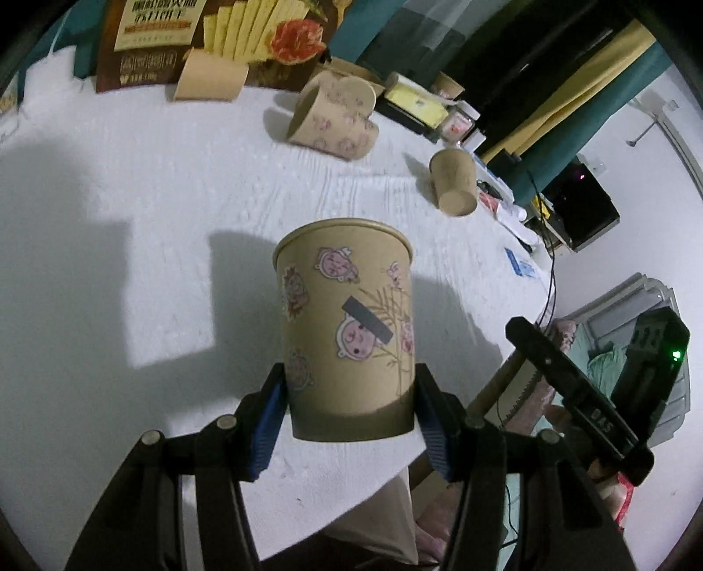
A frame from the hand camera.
I'm wondering whether the printed cup located at (342, 272) is less wide than 2.8cm.
A: No
B: Yes
Answer: A
What's the distance from my viewpoint to the printed cup located at (342, 272)?
A: 10.6cm
B: 15.2cm
Answer: A
